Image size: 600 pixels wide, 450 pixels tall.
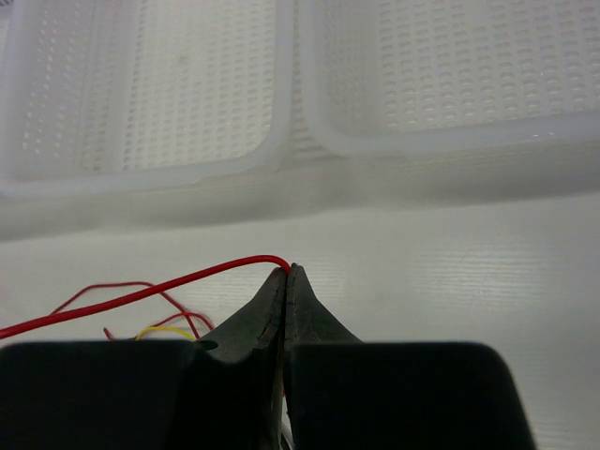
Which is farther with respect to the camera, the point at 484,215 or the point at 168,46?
the point at 168,46

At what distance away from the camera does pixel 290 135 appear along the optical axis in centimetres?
24.0

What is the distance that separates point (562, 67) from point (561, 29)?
0.034 meters

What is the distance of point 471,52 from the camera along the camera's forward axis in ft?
1.045

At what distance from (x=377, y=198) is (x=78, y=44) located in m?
0.352

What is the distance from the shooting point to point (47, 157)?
0.345 metres

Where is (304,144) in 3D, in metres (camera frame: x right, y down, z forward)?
(0.001, -0.054, 0.242)

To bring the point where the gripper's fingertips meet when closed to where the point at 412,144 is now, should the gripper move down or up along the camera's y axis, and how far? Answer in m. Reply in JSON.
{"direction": "up", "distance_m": 0.067}

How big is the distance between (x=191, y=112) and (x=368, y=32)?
0.193 m

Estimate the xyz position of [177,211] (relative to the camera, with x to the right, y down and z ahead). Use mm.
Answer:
(-124, -16, 369)

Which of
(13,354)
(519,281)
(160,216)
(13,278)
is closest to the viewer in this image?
(13,354)

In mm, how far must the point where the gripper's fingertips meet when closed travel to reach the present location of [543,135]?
161

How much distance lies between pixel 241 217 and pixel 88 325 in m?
0.192

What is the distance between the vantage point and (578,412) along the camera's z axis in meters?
0.249

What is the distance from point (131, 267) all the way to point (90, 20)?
278 mm

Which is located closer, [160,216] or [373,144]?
[373,144]

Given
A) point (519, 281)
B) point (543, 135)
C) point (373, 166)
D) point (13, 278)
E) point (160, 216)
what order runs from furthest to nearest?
1. point (13, 278)
2. point (160, 216)
3. point (373, 166)
4. point (519, 281)
5. point (543, 135)

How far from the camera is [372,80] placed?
1.106 ft

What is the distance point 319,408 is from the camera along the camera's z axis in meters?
0.030

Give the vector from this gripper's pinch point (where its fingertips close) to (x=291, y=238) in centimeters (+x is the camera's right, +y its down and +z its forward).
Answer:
(-0.4, -0.9, 18.2)

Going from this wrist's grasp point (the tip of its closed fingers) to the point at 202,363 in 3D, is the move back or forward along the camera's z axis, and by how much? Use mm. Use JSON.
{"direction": "back", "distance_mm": 112}

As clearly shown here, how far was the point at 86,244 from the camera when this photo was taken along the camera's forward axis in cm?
39.1

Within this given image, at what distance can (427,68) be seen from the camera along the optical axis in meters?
0.326

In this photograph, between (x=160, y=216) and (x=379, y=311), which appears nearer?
(x=379, y=311)

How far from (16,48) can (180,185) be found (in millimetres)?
233

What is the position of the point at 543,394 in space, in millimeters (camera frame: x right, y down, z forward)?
(169, 117, 256)

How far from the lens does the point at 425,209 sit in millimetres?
305
